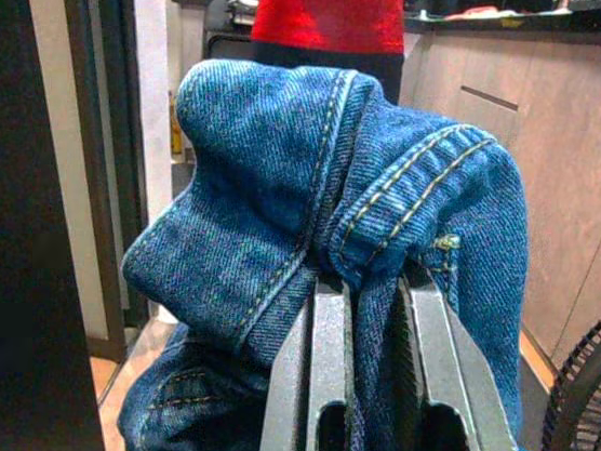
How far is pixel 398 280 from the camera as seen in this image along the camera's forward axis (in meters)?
0.090

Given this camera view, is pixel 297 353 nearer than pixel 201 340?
Yes

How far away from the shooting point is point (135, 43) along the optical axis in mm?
873

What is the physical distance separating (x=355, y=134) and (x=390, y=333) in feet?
0.138

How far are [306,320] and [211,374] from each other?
0.037 metres

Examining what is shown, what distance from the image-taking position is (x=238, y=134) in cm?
9.6

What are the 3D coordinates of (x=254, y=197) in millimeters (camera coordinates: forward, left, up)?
(102, 11, 6)

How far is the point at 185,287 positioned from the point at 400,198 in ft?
0.174

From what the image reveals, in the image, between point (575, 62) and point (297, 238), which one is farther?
point (575, 62)

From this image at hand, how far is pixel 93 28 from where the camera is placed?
2.596 feet

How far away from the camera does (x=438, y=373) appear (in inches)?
2.71

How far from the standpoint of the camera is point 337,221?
0.090 meters

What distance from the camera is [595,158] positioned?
891 mm

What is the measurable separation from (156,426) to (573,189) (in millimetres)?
1076

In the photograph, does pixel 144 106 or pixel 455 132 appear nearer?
pixel 455 132

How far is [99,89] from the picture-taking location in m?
0.836

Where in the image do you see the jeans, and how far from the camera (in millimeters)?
[331, 162], 93 millimeters

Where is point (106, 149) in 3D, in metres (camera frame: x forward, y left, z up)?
(0.877, 0.384, 0.150)
